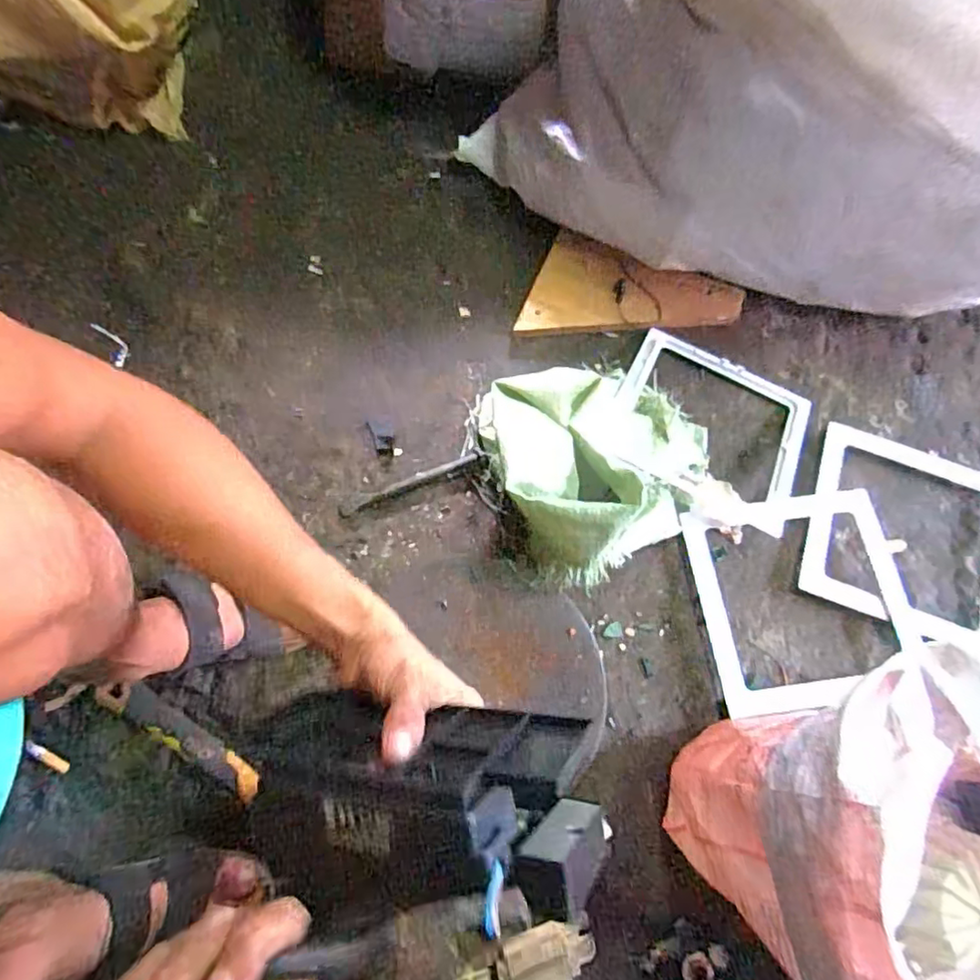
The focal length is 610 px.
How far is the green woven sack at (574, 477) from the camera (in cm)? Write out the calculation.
Edges: (478, 403), (635, 549)
Actual span across the line of sight ≈ 22.7 cm
Span in pixels = √((635 − 478)² + (549 − 403)²) = 214 px
Distance = focal length × actual span / span in pixels = 610 × 22.7 / 214 = 64.7 cm
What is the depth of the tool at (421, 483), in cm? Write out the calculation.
Edges: (339, 513), (486, 457)
Actual span across the line of sight ≈ 17.6 cm
Span in pixels = √((486 − 339)² + (513 − 457)²) = 157 px
Distance = focal length × actual span / span in pixels = 610 × 17.6 / 157 = 68.4 cm
